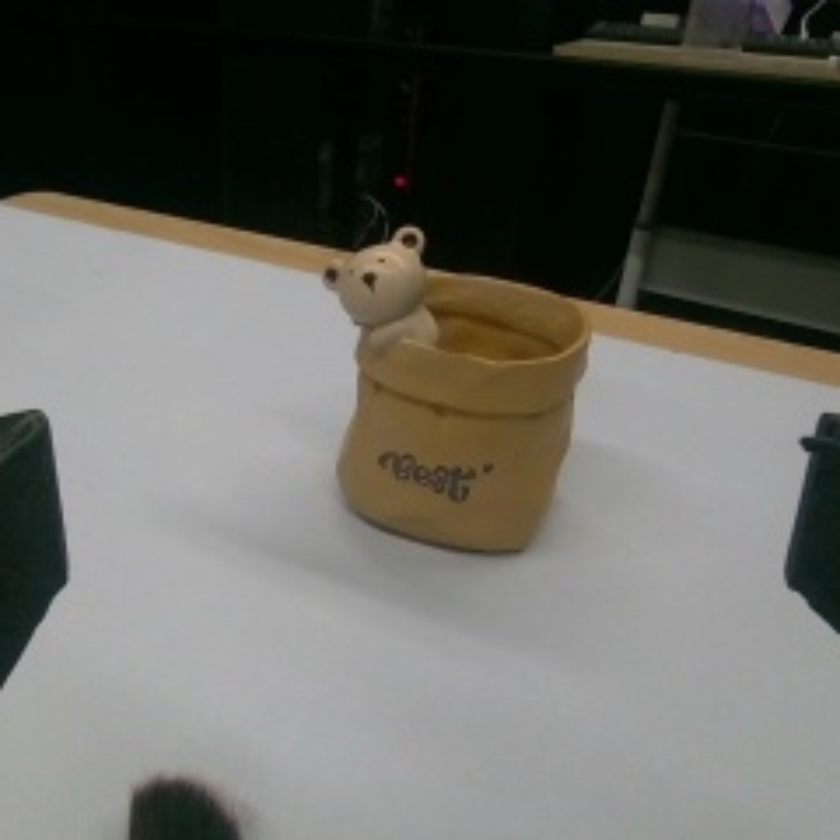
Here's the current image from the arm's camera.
### Depth reading at the cup at pixel (463, 428)? Roughly is fine.
24 centimetres

### What gripper opening do I need for the cup at pixel (463, 428)? Roughly is fine.
7 centimetres

